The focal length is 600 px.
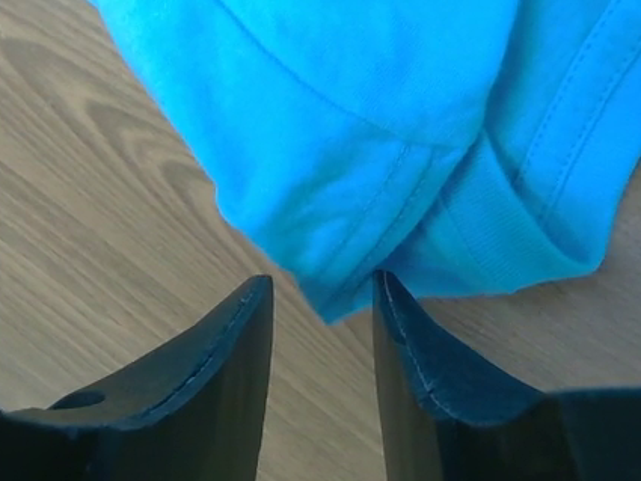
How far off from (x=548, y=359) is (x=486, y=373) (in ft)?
0.270

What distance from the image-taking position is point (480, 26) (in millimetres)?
114

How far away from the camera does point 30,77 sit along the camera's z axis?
0.609 feet

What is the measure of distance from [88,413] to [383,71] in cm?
8.6

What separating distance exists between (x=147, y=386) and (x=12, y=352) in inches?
8.51

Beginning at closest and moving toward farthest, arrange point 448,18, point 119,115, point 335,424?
point 448,18
point 119,115
point 335,424

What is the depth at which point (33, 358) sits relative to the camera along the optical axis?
26.1 cm

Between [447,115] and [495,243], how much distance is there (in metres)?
0.033

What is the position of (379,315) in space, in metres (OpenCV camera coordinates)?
(0.012, 0.015, 0.123)

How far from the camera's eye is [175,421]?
65 mm

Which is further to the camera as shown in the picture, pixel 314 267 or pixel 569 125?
pixel 314 267

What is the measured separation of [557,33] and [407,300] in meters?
0.061

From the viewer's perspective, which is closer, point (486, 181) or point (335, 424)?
point (486, 181)

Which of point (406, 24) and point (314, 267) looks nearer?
point (406, 24)

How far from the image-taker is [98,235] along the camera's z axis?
0.207 meters

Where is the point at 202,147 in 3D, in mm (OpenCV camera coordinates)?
(-28, -22, 141)

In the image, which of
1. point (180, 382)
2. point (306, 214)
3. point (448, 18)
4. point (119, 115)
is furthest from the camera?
point (119, 115)

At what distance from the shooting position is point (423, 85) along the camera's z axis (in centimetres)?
12.1

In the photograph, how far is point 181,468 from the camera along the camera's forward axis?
0.218ft

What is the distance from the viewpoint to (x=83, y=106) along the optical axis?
0.597 feet

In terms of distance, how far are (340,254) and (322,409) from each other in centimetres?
7.8

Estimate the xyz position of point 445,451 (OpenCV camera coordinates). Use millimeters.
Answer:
(10, 16, 46)

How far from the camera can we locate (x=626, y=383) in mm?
151
